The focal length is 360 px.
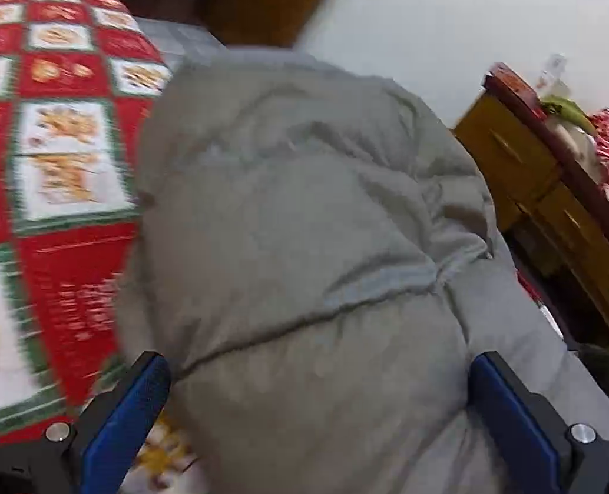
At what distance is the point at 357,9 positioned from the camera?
60.34 inches

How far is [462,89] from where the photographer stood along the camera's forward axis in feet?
4.275

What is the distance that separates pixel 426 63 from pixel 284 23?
2.892 feet

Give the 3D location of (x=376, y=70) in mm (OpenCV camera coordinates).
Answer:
(340, -847, 1562)

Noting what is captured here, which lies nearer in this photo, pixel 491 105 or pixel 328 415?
pixel 328 415

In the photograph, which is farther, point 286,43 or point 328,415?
point 286,43

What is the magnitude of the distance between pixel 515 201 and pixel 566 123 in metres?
0.310

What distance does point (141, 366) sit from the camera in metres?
0.095

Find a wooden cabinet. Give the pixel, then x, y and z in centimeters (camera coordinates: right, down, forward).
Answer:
[550, 199], at (66.8, -13.2, 81.4)

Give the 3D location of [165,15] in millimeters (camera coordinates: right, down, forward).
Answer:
(-1028, -1694, 2116)

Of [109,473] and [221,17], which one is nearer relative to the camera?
[109,473]

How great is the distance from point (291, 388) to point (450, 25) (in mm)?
1643

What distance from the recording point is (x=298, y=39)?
72.33 inches

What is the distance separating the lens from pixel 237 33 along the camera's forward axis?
200.1 centimetres

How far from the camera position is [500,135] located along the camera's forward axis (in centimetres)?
87.9

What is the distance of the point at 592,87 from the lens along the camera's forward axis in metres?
0.911

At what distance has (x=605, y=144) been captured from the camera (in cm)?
78.5

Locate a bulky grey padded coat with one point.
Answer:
(315, 257)

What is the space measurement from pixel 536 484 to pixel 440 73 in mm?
1603
